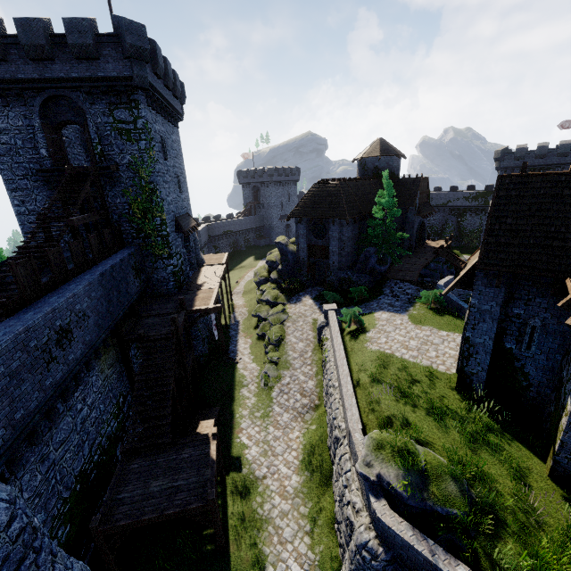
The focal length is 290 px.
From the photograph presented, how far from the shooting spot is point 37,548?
19.4 feet

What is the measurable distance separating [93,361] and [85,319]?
8.23ft

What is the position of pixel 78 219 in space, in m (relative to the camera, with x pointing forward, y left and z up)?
(15.00, 10.85, 3.45)

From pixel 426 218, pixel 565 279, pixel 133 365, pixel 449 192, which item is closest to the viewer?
pixel 565 279

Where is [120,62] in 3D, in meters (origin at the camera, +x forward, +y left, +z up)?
(17.09, 9.86, 13.33)

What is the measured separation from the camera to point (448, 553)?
748 centimetres

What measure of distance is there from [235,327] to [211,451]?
682 inches

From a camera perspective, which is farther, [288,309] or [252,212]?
[252,212]

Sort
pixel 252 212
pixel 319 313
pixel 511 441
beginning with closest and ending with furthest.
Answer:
pixel 511 441, pixel 319 313, pixel 252 212

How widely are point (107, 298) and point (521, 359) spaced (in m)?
18.9

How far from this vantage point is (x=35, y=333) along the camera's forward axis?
30.6ft

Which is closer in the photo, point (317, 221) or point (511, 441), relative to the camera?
point (511, 441)

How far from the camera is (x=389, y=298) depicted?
23734mm

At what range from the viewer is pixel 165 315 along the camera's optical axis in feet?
61.9

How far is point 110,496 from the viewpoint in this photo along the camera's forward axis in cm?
1073

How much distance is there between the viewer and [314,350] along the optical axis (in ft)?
72.4

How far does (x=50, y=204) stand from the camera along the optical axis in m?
15.8

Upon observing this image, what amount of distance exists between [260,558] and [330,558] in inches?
111

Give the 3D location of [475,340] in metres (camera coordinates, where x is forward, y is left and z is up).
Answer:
(11.79, -7.87, -2.27)

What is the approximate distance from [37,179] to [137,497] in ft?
66.7

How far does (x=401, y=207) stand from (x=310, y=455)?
3017 centimetres

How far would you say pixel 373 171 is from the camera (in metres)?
36.0

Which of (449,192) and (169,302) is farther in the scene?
(449,192)
